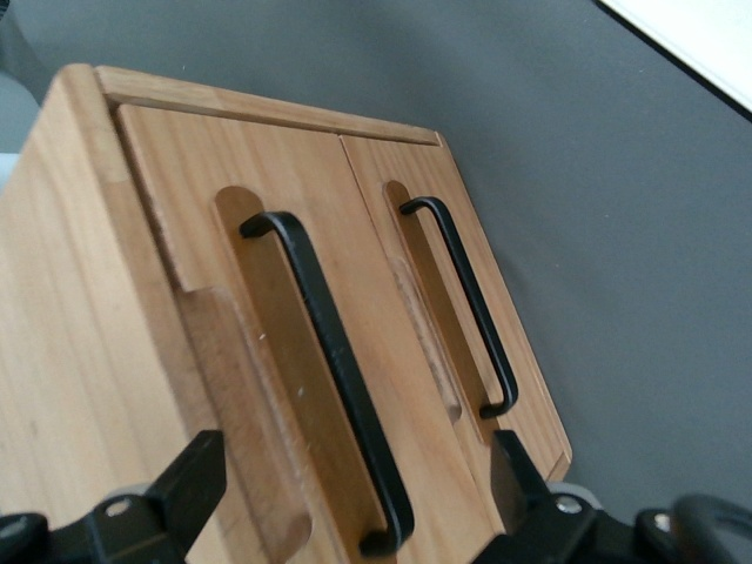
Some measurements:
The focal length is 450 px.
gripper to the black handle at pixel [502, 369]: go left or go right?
Right!
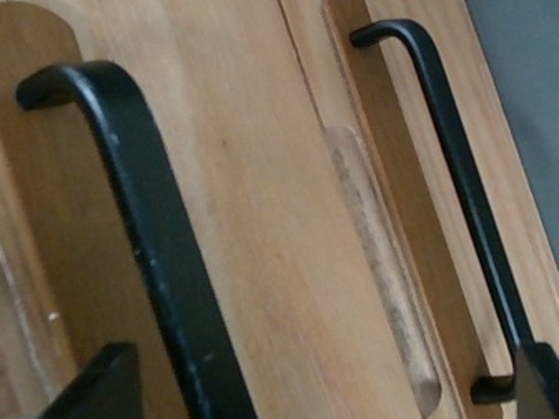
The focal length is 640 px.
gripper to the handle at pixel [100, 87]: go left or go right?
Left!
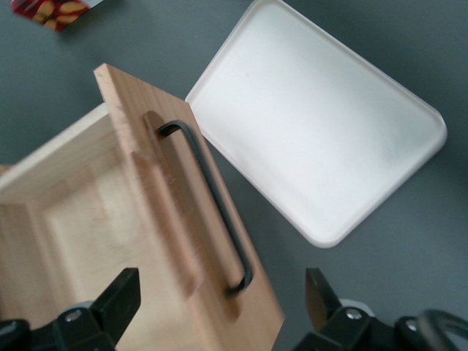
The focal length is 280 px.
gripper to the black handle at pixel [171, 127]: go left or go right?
Left!
